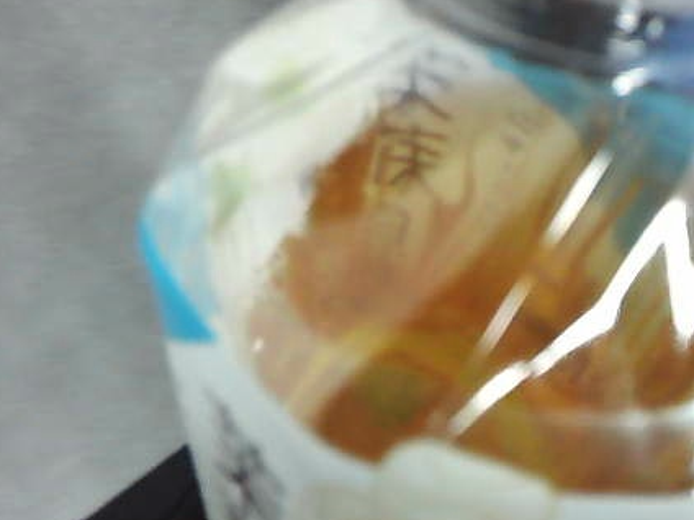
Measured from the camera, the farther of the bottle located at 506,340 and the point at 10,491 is the point at 10,491.
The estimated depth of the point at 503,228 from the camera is 16.7 cm.
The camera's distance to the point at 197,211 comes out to 19.2 cm.
